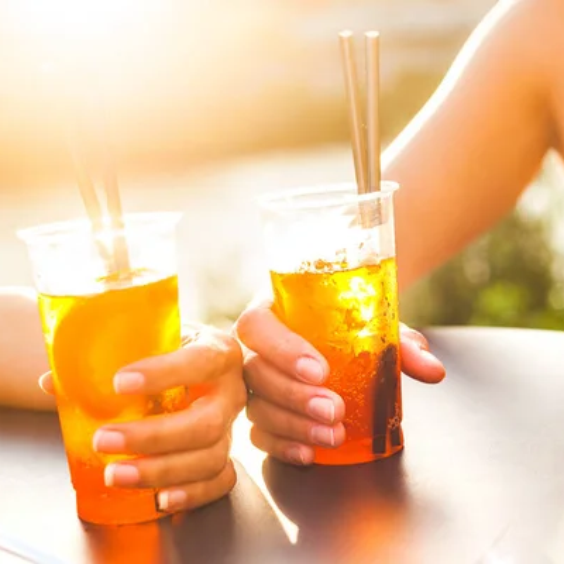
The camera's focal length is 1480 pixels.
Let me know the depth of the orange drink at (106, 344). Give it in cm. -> 68.4 cm
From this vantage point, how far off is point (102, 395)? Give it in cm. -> 68.9 cm
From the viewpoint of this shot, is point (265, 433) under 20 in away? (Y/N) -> N
